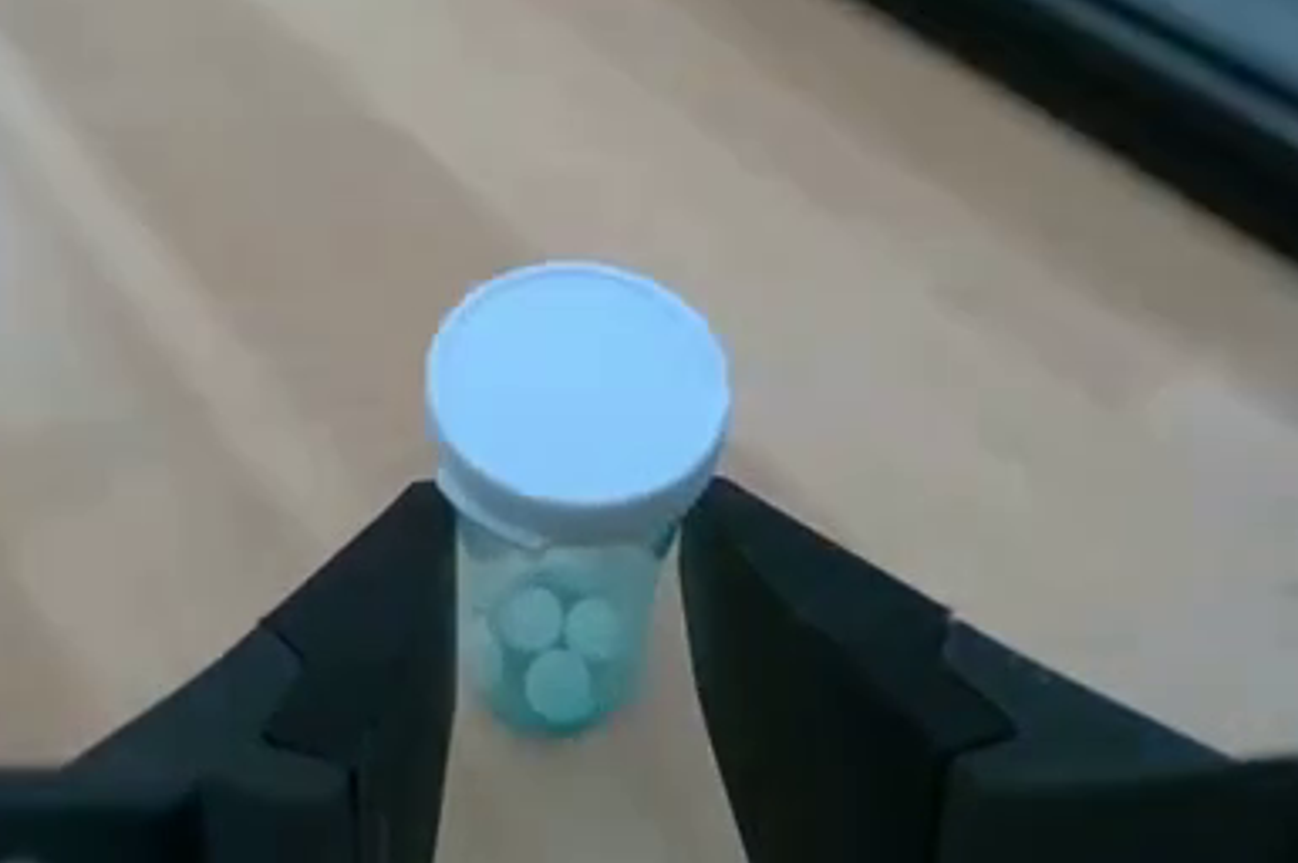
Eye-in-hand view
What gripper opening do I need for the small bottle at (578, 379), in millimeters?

21 millimeters

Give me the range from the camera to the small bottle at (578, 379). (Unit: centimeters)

9.5 centimeters

